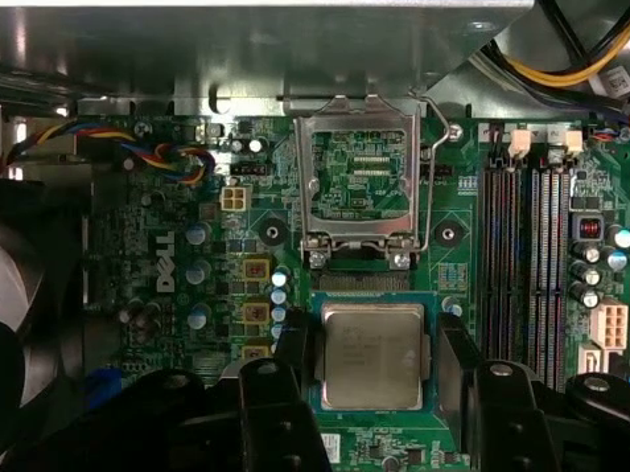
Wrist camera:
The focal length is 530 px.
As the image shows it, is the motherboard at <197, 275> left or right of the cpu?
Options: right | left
left
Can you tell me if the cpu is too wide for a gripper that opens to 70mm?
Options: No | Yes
No
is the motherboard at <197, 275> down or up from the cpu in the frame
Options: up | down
up
